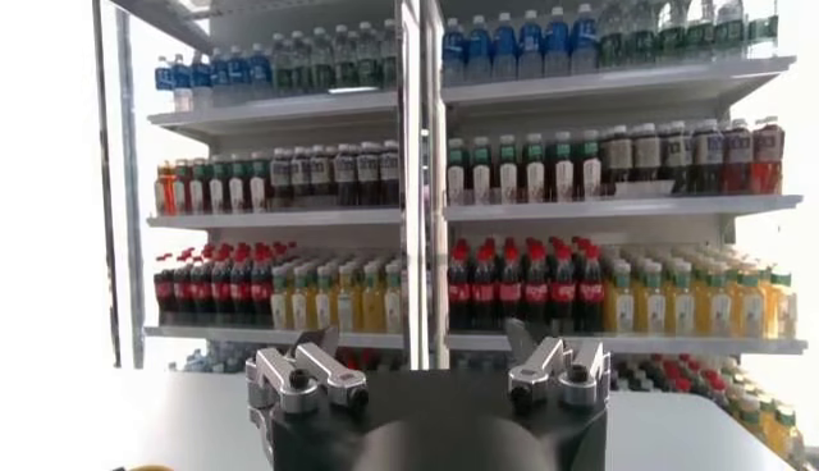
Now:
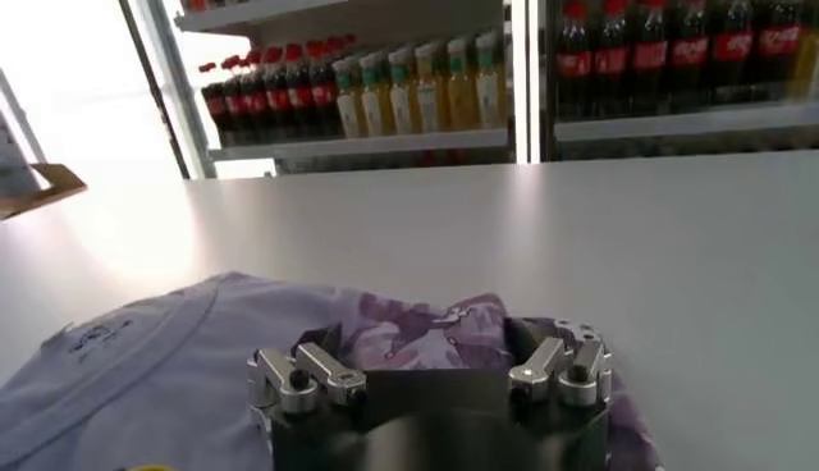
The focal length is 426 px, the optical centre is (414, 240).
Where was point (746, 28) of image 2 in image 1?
[569, 281]
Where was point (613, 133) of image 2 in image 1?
[487, 347]
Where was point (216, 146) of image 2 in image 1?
[154, 324]
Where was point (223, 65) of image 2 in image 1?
[178, 258]
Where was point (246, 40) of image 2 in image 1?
[205, 234]
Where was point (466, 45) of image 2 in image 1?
[378, 268]
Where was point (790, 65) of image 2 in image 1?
[601, 310]
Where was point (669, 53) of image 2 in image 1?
[523, 291]
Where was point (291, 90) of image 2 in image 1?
[233, 284]
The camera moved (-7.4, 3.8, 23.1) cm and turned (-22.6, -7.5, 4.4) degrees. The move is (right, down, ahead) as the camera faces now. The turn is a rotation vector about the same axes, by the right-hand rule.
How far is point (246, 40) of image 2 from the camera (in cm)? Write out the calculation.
Same point in image 1: (205, 234)
Lens distortion: small
With the camera's turn undone = (205, 234) rotated by (22.6, 7.5, -4.4) degrees = (251, 76)
Disparity in y = 76 − 40 = 36 px
Pixels from centre = 76 − 240 = -164 px
Depth = (focal length × move down − pixels from centre × move ahead) ÷ disparity = (426 × 3.8 − (-164) × 23.1) ÷ 36 = (1618.8 − (-3788.4)) ÷ 36 = 5407.2 ÷ 36 = 150.2 cm
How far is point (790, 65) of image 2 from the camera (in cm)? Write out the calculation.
Same point in image 1: (601, 310)
Lens distortion: small
With the camera's turn undone = (601, 310) rotated by (22.6, 7.5, -4.4) degrees = (676, 120)
Disparity in x = 676 − 790 = -114 px
Pixels from centre = 676 − 414 = 262 px
Depth = (focal length × move right − pixels from centre × move ahead) ÷ disparity = (426 × (-7.4) − 262 × 23.1) ÷ (-114) = (-3152.4 − 6052.2) ÷ (-114) = -9204.6 ÷ (-114) = 80.7 cm
